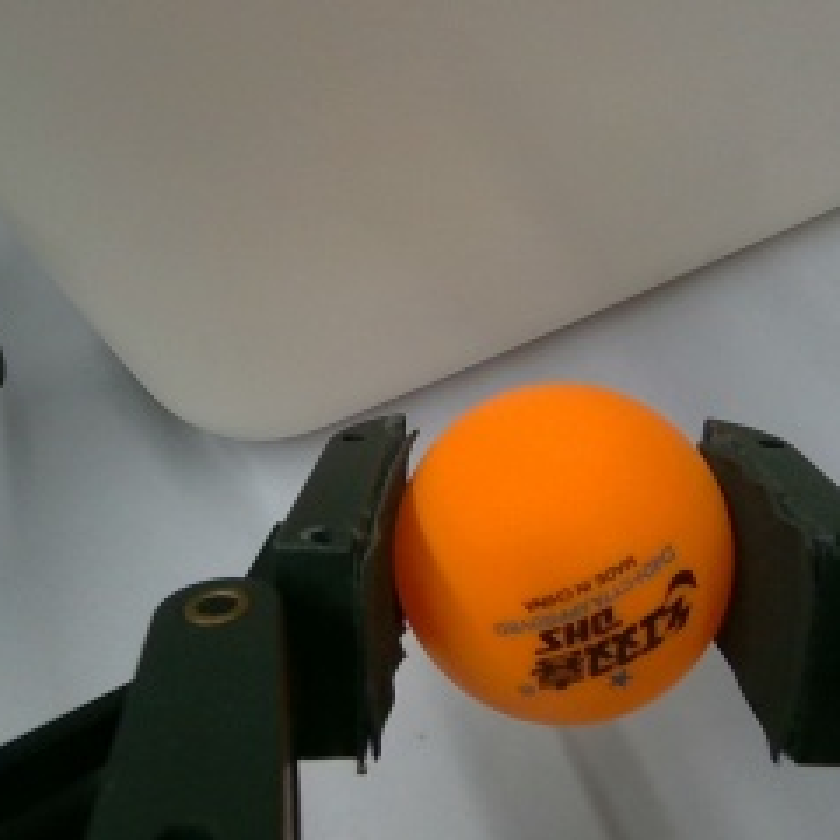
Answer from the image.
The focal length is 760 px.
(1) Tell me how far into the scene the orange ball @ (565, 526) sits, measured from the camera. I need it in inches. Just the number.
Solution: 2.5
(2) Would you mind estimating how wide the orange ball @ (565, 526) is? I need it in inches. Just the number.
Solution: 1.3
